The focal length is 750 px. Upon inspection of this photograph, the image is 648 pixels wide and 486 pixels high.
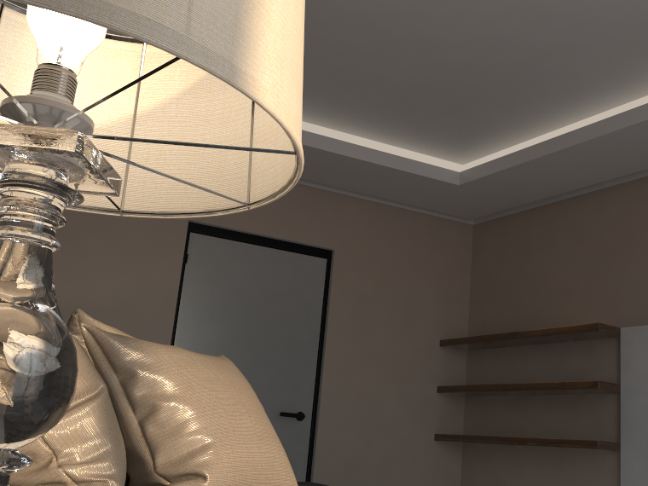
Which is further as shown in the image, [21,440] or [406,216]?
[406,216]

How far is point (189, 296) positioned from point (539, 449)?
2.39 meters

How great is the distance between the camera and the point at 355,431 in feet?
16.0

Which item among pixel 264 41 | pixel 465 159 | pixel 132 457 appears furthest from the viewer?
pixel 465 159

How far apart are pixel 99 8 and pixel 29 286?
0.25m

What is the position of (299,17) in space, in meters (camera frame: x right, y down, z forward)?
(-0.02, -0.20, 0.69)

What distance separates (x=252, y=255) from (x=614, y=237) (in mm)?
2280

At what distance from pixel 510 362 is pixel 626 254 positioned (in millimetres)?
1093

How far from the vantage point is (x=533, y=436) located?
183 inches

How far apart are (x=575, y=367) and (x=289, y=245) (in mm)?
1999

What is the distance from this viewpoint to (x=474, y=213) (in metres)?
5.35

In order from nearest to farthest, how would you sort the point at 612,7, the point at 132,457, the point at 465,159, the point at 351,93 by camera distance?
the point at 132,457 < the point at 612,7 < the point at 351,93 < the point at 465,159

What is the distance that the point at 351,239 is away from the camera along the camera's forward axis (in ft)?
17.0

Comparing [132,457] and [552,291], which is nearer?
[132,457]

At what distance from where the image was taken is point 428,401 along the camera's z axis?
202 inches

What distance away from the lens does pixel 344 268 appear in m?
5.11

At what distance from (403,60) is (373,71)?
0.20 meters

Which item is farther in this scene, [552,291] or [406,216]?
[406,216]

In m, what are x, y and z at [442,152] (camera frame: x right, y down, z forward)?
(0.77, -0.58, 4.81)

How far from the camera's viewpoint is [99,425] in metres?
1.50

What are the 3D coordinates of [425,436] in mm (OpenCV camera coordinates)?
(698, 1330, 5071)

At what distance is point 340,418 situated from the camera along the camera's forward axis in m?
4.87

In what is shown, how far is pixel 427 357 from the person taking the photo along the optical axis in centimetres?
521
